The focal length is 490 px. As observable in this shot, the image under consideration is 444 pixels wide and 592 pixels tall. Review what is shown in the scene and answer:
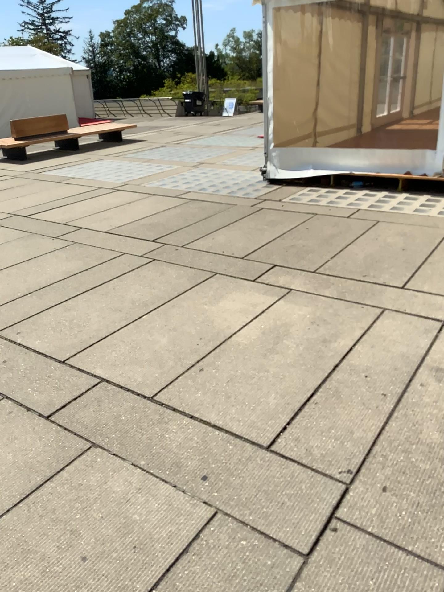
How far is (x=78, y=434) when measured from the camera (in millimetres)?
2453

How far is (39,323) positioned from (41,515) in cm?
183

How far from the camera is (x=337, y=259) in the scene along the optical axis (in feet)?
15.0

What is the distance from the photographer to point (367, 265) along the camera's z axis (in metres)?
4.37

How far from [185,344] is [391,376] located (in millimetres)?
1293

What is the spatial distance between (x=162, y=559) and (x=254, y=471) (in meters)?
0.55

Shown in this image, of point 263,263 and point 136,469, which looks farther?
point 263,263

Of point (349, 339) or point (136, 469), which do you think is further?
point (349, 339)

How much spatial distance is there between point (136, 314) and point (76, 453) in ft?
4.81

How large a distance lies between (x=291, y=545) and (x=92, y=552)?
74 cm

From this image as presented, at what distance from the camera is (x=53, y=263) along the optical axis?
15.4 feet

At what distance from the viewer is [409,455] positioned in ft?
7.26

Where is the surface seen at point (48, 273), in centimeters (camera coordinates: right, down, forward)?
(-158, -15, 448)

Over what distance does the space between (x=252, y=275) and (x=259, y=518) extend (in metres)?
2.53

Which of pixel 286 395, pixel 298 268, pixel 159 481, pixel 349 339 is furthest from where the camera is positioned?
pixel 298 268

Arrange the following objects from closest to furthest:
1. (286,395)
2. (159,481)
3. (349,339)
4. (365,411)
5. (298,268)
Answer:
(159,481) → (365,411) → (286,395) → (349,339) → (298,268)

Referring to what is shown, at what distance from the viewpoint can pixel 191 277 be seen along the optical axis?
4.28m

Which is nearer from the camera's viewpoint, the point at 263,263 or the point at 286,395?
the point at 286,395

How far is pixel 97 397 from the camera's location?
274 cm

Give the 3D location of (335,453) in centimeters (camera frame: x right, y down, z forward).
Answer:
(52, 75, 224)

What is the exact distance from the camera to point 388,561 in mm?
1741

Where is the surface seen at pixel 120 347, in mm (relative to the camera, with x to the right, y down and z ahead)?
(-669, 381, 3252)

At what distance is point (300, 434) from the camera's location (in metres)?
2.36
